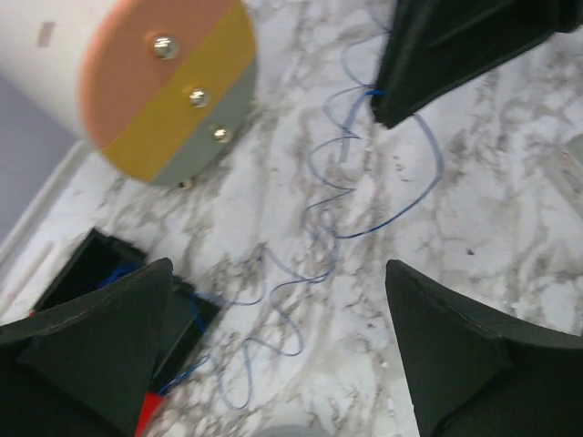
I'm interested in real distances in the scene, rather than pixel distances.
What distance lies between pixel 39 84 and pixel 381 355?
454 millimetres

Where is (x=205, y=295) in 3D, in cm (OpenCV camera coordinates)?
(-11.7, 9.5, 47.0)

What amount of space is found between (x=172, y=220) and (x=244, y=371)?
0.749 feet

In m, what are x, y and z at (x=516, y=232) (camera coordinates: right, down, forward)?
(0.274, 0.012, 0.436)

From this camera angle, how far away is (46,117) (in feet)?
1.69

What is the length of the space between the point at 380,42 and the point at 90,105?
425 millimetres

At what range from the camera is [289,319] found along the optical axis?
1.464ft

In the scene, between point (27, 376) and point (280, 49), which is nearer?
point (27, 376)

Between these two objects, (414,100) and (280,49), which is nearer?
(414,100)

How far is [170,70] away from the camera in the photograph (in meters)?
0.35

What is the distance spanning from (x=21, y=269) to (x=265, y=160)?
394 mm

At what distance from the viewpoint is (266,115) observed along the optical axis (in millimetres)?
534

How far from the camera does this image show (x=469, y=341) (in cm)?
7.9

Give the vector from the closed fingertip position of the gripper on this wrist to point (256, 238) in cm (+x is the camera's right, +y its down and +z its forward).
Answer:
(-4.5, 0.2, 33.3)

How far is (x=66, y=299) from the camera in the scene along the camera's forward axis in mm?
440

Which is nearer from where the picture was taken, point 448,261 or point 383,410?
point 383,410

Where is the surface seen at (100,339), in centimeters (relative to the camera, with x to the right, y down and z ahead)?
(-5.1, 3.1, 9.3)

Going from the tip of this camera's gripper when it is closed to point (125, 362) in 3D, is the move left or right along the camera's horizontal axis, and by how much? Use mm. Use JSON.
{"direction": "left", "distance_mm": 44}

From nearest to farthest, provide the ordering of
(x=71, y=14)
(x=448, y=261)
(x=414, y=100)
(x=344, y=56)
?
1. (x=414, y=100)
2. (x=71, y=14)
3. (x=448, y=261)
4. (x=344, y=56)

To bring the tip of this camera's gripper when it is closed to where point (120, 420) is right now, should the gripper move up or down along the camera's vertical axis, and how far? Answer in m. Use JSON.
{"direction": "down", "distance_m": 0.039}

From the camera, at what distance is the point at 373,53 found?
53.8cm

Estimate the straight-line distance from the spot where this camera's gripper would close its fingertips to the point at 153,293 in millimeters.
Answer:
49

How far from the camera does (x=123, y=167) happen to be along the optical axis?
0.38 m

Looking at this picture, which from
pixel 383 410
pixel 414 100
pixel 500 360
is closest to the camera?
pixel 500 360

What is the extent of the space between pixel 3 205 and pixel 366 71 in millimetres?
570

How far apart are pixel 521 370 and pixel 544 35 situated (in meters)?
0.15

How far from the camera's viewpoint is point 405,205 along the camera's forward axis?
0.47 m
